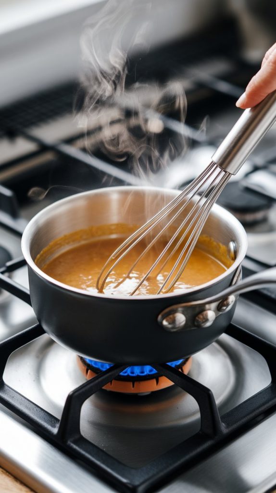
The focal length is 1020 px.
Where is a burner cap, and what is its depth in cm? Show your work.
Position in the image: (133, 375)
Opposite edges: (82, 372), (186, 373)
Size in pixels = sqrt((186 - 82)**2 + (373 - 372)**2) = 104 px
Physical size ~ 7.3 cm
Depth = focal length * physical size / size in pixels = 1020 * 7.3 / 104 = 71.6 cm
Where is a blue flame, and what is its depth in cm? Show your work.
Position in the image: (130, 369)
Opposite edges: (83, 358), (179, 364)
Size in pixels = sqrt((179 - 83)**2 + (364 - 358)**2) = 96 px
Physical size ~ 6.7 cm
Depth = focal length * physical size / size in pixels = 1020 * 6.7 / 96 = 71.2 cm
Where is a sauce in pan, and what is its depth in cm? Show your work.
Position in the image: (102, 243)
Opposite edges: (37, 258), (229, 265)
Size in pixels = sqrt((229 - 37)**2 + (265 - 258)**2) = 192 px
Physical size ~ 14.9 cm
Depth = focal length * physical size / size in pixels = 1020 * 14.9 / 192 = 79.2 cm
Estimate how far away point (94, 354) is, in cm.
66.9
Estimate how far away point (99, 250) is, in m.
0.816
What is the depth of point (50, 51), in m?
1.057
